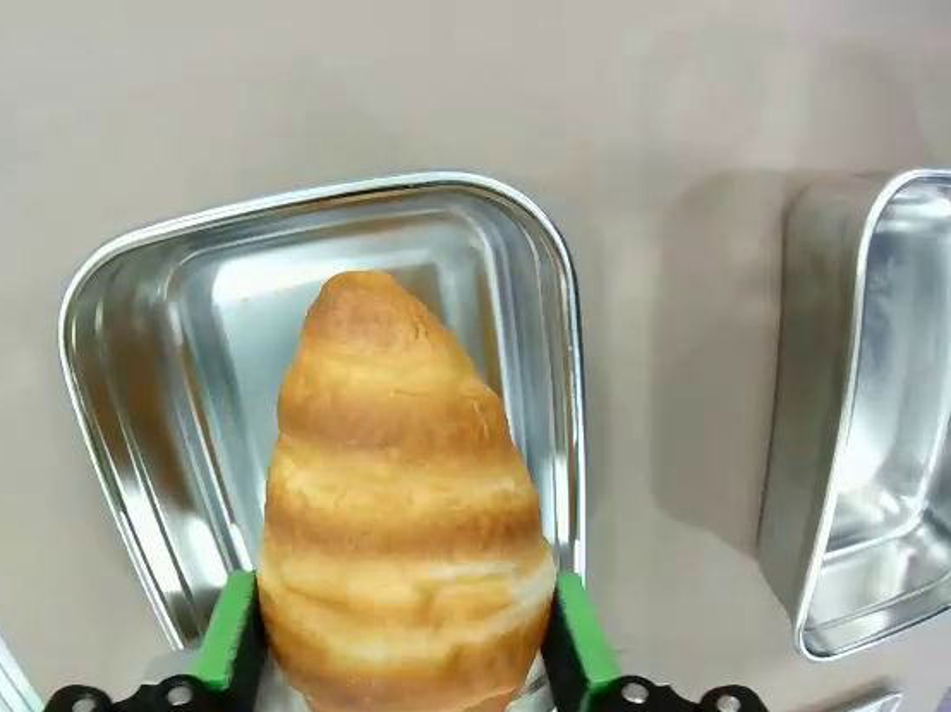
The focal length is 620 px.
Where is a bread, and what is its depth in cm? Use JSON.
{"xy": [407, 565], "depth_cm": 10.8}
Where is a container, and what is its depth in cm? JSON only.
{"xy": [182, 316], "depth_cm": 19.3}
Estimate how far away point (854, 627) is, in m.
0.199
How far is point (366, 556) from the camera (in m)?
0.109
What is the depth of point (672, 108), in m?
0.169
